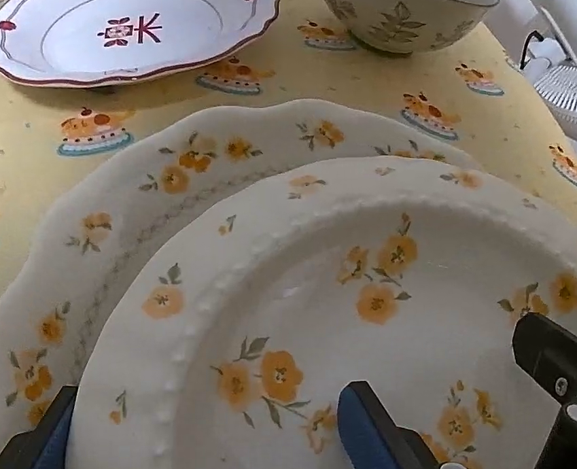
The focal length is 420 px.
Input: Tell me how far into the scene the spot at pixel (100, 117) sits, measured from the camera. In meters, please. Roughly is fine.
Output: Estimated at 0.19 m.
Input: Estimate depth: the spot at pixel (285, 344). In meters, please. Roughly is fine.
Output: I'd estimate 0.13 m.
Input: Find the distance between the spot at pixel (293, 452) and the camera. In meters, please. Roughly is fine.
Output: 0.11 m.
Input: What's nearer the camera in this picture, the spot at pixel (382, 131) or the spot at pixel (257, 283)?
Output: The spot at pixel (257, 283), by the look of it.
